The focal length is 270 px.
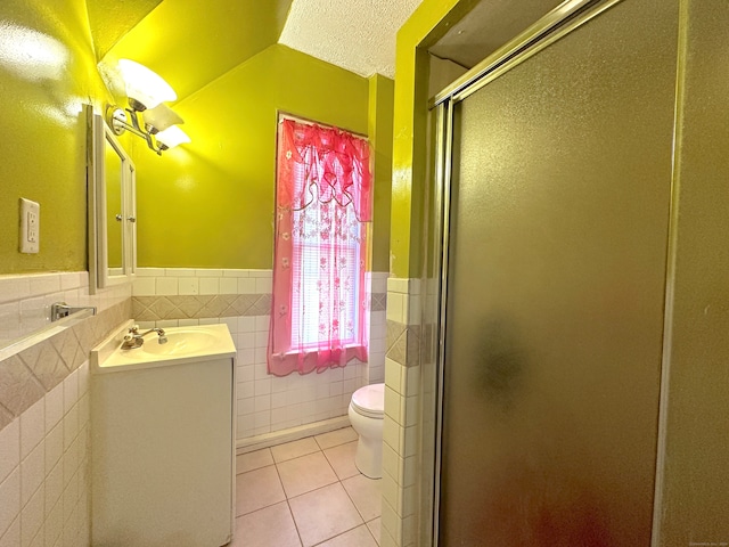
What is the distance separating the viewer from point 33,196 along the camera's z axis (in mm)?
640

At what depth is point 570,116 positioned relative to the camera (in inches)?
26.4

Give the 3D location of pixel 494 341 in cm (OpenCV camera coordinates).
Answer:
(42, 22, 86)

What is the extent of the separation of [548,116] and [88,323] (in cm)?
158

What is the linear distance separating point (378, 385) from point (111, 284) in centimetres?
152

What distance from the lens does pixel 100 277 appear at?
3.24 ft

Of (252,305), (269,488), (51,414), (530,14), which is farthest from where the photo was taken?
(252,305)

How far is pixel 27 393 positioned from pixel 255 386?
4.40 feet

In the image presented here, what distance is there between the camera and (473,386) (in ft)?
3.04

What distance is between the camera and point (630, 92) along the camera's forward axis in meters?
0.57

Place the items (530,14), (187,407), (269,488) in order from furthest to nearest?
(269,488) > (187,407) > (530,14)

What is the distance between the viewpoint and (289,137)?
1820 millimetres

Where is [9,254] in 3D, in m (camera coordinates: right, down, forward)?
(-0.73, -0.04, 0.56)

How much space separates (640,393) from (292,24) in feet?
7.52

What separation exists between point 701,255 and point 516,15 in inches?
36.5

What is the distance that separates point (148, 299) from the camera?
159 centimetres

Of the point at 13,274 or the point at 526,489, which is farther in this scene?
the point at 526,489

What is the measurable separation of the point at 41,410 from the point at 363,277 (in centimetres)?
170

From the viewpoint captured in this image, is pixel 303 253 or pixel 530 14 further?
pixel 303 253

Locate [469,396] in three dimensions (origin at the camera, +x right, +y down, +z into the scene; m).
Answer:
(0.37, 0.43, 0.94)

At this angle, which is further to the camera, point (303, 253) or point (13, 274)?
point (303, 253)

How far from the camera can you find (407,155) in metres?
1.07

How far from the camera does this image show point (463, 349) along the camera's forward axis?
97cm
